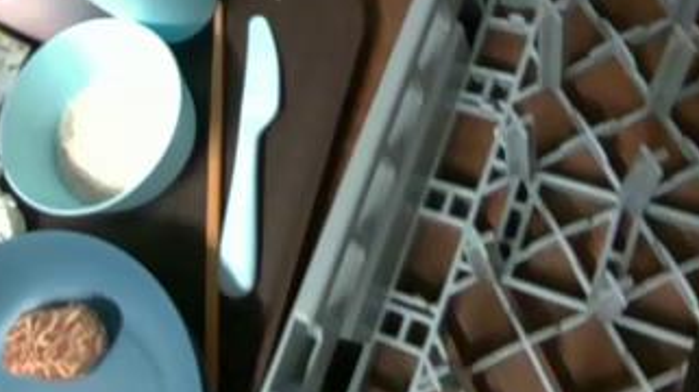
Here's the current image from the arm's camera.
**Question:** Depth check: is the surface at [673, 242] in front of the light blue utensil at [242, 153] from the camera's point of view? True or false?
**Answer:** true

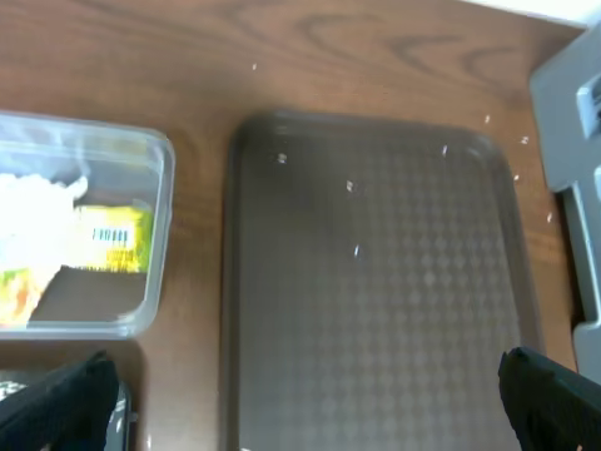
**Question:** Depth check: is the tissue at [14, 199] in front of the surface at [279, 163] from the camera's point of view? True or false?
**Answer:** true

